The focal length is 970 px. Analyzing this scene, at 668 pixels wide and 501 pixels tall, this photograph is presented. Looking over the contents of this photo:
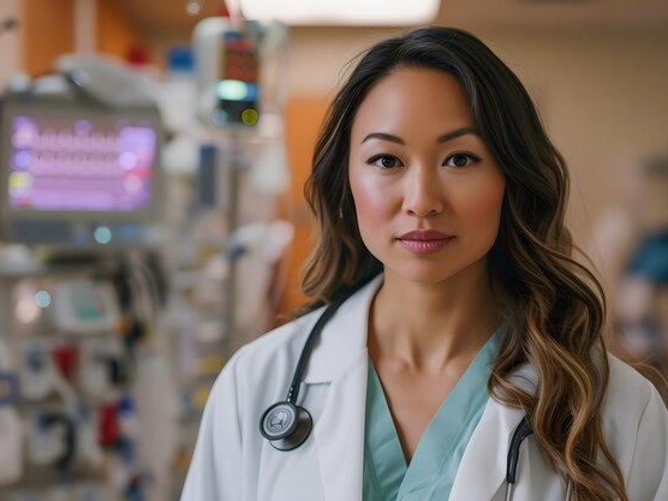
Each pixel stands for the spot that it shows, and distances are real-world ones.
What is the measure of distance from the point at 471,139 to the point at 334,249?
12.9 inches

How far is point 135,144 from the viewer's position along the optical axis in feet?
10.5

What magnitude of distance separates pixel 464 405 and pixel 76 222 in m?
2.09

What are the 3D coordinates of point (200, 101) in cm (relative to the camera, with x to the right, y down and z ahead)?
(-49, -54, 355)

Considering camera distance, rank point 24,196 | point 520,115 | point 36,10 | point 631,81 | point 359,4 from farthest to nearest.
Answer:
point 631,81
point 359,4
point 36,10
point 24,196
point 520,115

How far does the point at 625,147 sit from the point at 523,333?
6.10 metres

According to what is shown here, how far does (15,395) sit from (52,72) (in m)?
1.08

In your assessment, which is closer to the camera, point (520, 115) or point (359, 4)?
point (520, 115)

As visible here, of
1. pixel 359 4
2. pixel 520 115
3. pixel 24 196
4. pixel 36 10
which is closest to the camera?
pixel 520 115

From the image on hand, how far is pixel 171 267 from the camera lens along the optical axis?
12.3 ft

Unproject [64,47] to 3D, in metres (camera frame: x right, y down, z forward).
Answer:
(-1.22, -0.91, 4.39)

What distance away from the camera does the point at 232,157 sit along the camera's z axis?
379 cm

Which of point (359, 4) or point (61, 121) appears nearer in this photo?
point (61, 121)

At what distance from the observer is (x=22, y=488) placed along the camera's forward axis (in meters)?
3.16

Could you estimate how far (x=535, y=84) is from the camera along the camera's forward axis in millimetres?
1399

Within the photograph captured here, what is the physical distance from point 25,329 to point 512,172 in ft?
7.74

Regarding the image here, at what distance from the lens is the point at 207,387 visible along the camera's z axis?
13.6 ft

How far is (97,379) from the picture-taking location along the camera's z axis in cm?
329

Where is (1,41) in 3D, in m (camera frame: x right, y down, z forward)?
(-1.11, -0.70, 3.25)

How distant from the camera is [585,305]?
4.35 feet

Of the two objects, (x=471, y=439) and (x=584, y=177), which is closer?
(x=471, y=439)

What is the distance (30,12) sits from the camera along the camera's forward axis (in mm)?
3613

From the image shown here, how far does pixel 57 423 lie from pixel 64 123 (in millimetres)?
966
